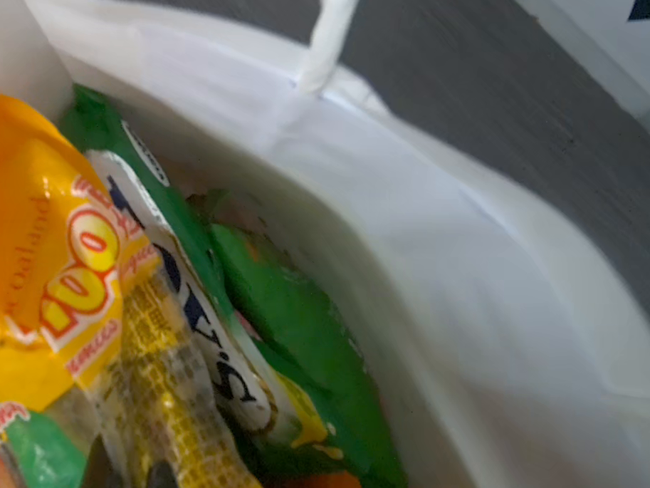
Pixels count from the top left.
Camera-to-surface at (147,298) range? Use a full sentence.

Looking through the camera, the surface at (147,298) is about 106 mm away.

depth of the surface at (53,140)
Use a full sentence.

Looking through the camera, the surface at (53,140) is about 95 mm away.

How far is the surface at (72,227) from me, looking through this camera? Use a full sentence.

The distance from the camera to the surface at (72,227) comes out to 92 mm.

